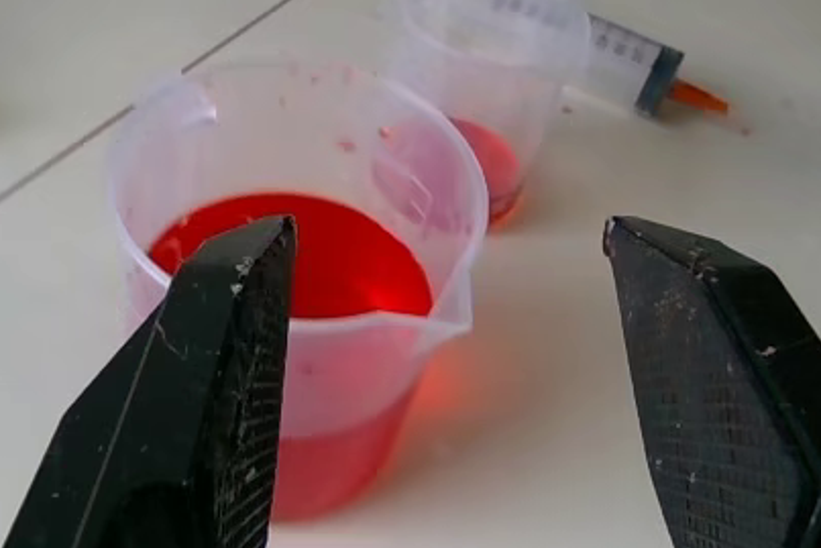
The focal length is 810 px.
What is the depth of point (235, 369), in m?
0.071
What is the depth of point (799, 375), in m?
0.064
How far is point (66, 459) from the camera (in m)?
0.062
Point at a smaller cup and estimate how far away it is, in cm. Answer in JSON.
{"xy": [491, 41], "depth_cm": 33.7}
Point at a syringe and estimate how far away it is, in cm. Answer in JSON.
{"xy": [632, 68], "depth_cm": 39.6}
